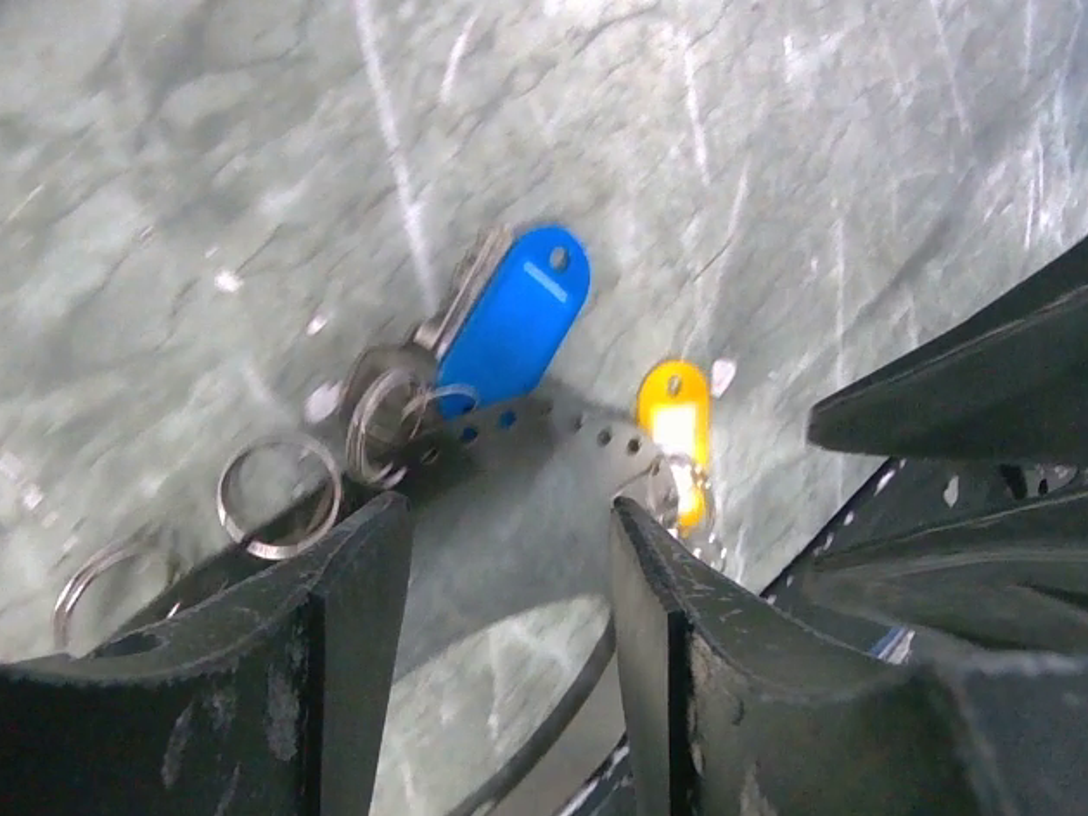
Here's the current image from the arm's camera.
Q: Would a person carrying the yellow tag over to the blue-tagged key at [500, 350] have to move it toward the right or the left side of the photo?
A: left
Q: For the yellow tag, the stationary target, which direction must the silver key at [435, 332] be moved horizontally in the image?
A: right
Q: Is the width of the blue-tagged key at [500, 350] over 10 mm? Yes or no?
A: yes
